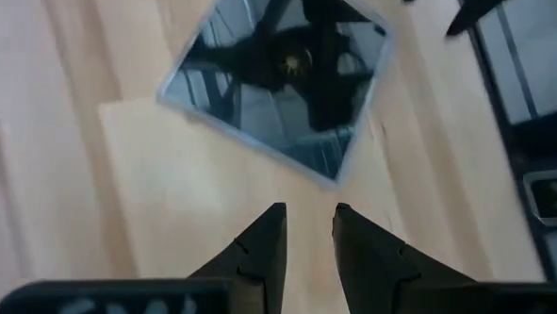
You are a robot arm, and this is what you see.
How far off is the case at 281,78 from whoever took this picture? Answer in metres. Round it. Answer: The depth is 0.22 metres.
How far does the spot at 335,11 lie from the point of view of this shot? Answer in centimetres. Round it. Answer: 25 centimetres, roughly.
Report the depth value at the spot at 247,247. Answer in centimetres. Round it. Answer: The spot at 247,247 sits about 7 centimetres away.
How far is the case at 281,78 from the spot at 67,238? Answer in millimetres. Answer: About 161 millimetres, straight-line.
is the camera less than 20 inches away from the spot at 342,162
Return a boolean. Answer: true
